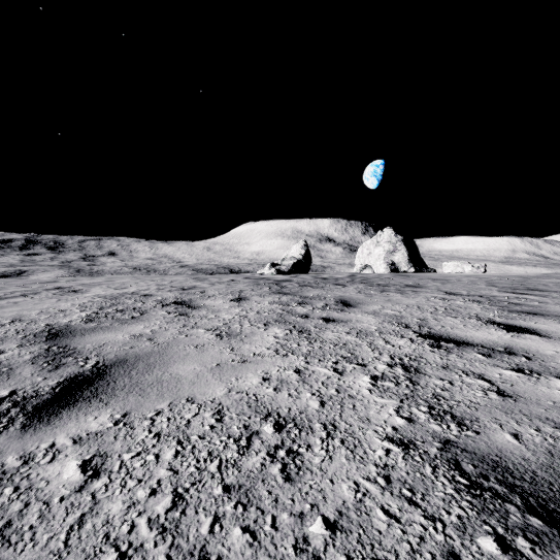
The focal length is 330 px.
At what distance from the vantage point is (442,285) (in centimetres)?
936

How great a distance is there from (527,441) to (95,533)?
5.89 feet

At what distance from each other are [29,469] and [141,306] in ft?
13.4

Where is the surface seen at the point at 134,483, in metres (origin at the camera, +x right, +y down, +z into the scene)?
(-0.57, 0.80, 1.31)

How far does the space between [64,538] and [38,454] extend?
581 mm

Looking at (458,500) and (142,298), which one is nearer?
(458,500)

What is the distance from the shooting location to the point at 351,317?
4.36m

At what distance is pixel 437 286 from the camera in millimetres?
8891

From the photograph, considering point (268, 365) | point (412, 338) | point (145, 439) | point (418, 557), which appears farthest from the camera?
point (412, 338)

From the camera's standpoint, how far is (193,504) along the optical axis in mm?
1198

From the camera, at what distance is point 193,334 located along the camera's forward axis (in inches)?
141

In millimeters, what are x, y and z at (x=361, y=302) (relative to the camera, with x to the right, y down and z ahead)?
(1352, 387, 5496)

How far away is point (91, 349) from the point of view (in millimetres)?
3037

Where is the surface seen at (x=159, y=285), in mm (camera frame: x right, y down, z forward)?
(-3467, 166, 9479)

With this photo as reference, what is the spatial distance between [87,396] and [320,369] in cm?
156

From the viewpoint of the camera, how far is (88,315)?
180 inches

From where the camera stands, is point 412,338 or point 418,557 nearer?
point 418,557

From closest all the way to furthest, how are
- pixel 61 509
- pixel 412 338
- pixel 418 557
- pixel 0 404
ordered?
pixel 418 557, pixel 61 509, pixel 0 404, pixel 412 338

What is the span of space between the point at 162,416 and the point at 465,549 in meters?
1.46

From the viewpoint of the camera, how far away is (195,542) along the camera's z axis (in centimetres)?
104

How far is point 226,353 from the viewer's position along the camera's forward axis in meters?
2.92

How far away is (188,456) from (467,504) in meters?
1.10

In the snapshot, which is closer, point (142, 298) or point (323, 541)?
point (323, 541)
